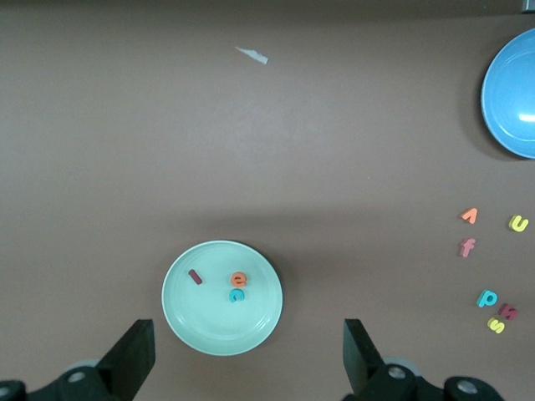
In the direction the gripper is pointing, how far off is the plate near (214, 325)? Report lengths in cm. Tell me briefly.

37.3 cm.

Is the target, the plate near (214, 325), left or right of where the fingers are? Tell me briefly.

Easy: left.

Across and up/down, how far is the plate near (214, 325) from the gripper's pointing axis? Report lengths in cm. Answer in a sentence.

You'd move 8.5 cm to the left and 17.8 cm down.

